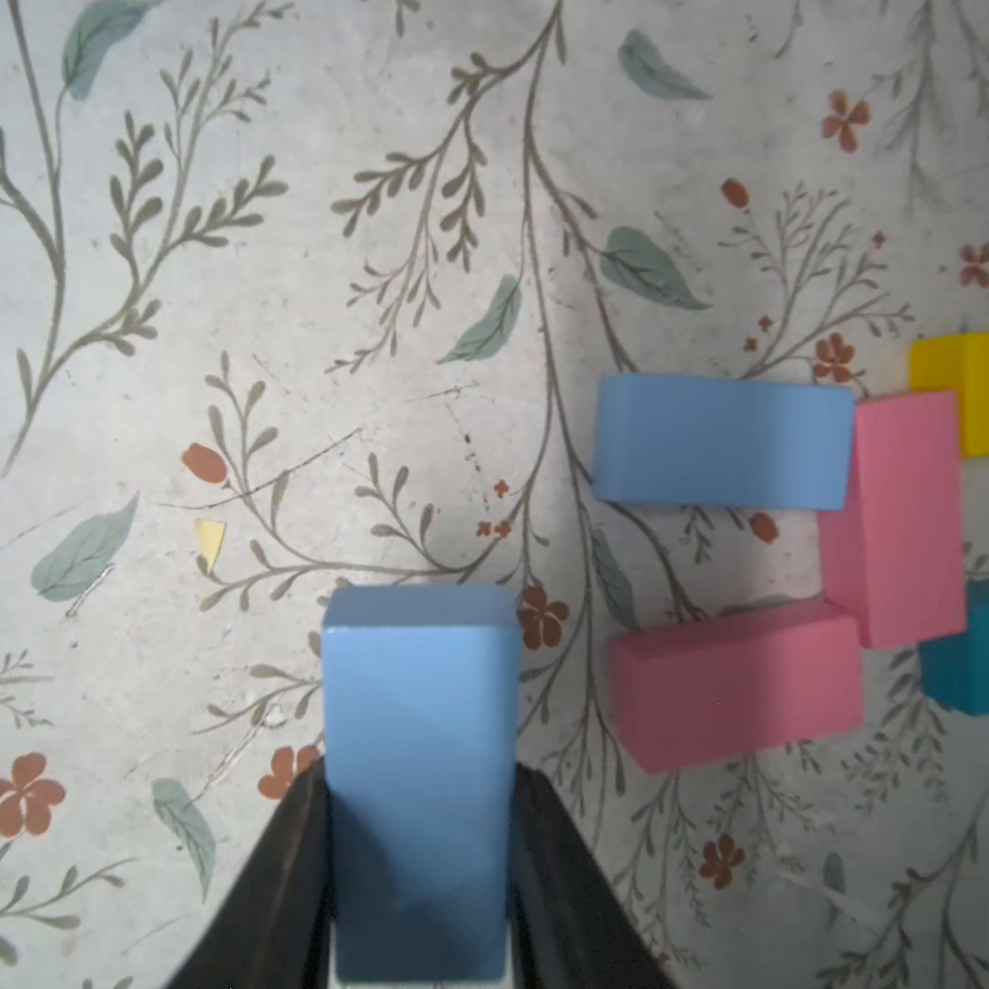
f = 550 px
Query: What's the real length of the pink block seen at (745, 681), longest dimension?
A) 4.0 cm
B) 6.4 cm
Result: B
Query: Depth to the pink block seen at (745, 681), please.
A) 14.0 cm
B) 7.6 cm
C) 4.2 cm
Result: A
